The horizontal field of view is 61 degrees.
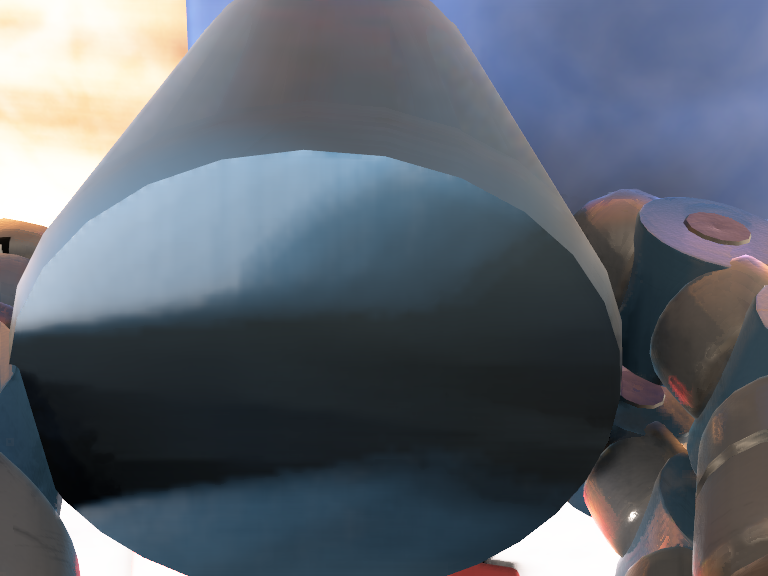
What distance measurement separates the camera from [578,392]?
0.082 m

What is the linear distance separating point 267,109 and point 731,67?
24.8 cm

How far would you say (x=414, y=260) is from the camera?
0.231 feet

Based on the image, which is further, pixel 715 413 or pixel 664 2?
pixel 664 2

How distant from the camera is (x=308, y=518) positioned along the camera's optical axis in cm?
9.4

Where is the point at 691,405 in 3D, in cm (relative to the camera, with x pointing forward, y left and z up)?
(8.4, -4.0, -1.5)

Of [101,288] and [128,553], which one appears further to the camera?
[128,553]

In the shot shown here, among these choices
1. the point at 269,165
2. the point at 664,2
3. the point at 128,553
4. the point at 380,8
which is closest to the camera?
the point at 269,165

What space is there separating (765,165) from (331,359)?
0.269 m

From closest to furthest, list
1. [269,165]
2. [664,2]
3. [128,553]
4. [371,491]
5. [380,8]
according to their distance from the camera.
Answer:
[269,165] → [371,491] → [380,8] → [664,2] → [128,553]

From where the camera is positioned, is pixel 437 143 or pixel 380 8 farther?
pixel 380 8

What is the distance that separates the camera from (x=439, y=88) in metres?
0.083

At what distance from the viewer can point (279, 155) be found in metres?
0.063

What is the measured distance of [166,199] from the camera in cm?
6.5

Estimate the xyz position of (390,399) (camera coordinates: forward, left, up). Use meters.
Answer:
(0.082, -0.001, -0.014)

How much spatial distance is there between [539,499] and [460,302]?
0.124ft

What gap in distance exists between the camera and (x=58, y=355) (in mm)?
75

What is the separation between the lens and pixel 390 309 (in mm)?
74

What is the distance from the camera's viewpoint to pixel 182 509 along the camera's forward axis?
0.300 ft

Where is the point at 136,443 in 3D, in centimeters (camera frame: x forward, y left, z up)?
(8.4, 3.2, -2.0)

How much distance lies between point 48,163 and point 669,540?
31.6 centimetres

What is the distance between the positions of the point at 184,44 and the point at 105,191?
9.57 inches
